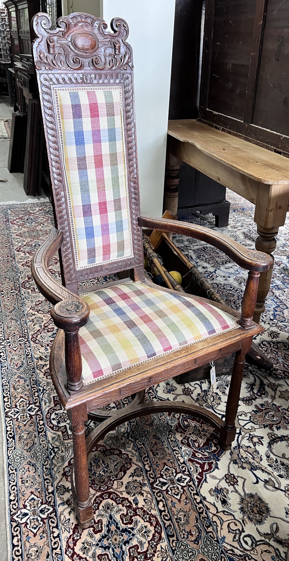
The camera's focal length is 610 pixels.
Tell me which is bigger: the plaid upholstered back panel at pixel [94, 173] or the carved oak armchair. The carved oak armchair.
Does the carved oak armchair surpass 0.41 m in width? Answer yes or no. Yes.
How long does the plaid upholstered seat measure from end to end (m)? Roughly 0.42 m.
Planning a pinch grasp on the plaid upholstered back panel at pixel [94, 173]: how wide is it (m)? Roughly 0.18 m.
From where this photo was taken, how far away is the plaid upholstered seat (m)? Roughly 1.69 m.
